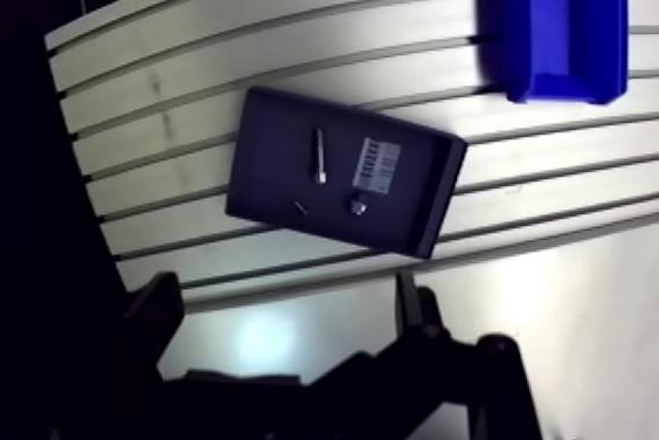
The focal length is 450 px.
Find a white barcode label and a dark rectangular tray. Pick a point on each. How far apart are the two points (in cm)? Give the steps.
White barcode label: pixel (376, 164), depth ≈ 43.3 cm
Dark rectangular tray: pixel (273, 183), depth ≈ 43.6 cm
Gap across the image ≈ 10.3 cm
Depth gap = 43.6 - 43.3 = 0.3 cm
Distance = √(gap across the image² + depth gap²) = √(10.3² + 0.3²) = 10.3 cm
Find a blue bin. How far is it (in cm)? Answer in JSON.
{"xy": [564, 45], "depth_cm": 39.5}
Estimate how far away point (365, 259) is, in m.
0.480
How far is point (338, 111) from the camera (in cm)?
41.3
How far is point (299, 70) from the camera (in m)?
0.406
